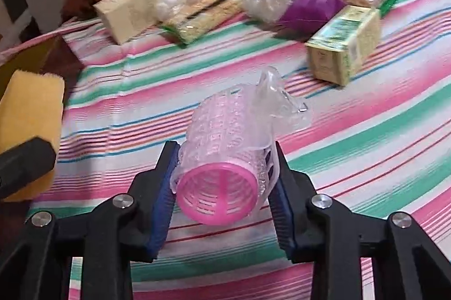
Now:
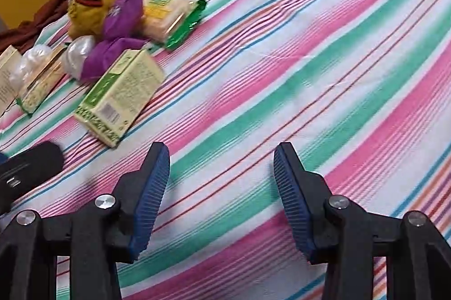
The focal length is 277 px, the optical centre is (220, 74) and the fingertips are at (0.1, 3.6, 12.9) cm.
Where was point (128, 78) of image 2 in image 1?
[367, 27]
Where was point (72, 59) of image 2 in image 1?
out of view
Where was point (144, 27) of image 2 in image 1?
out of view
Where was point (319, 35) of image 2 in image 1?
out of view
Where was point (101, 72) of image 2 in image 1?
[322, 17]
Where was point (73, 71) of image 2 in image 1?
[266, 12]
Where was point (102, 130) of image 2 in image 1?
[344, 65]
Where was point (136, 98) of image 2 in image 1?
[367, 48]
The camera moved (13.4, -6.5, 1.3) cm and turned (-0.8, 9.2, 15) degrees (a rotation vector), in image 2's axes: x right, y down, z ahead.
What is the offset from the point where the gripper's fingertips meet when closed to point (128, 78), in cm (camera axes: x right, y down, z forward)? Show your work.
Same point in image 1: (367, 27)
Lens distortion: too large to triangulate
Estimated depth ≈ 19.1 cm
Right of the camera ≈ -6.6 cm
Down from the camera ≈ 0.3 cm
From the fingertips = (right, down, depth) − fingertips = (-6.6, 0.3, 19.1) − (0.1, 3.6, 12.9) = (-6.7, -3.3, 6.2) cm
Between the fingers? no
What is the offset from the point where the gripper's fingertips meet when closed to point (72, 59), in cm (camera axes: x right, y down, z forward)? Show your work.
Same point in image 1: out of view, so can't triangulate
Estimated depth ≈ 24.7 cm
Right of the camera ≈ -14.7 cm
Down from the camera ≈ -1.5 cm
From the fingertips = (right, down, depth) − fingertips = (-14.7, -1.5, 24.7) − (0.1, 3.6, 12.9) = (-14.8, -5.1, 11.8) cm
Between the fingers? no
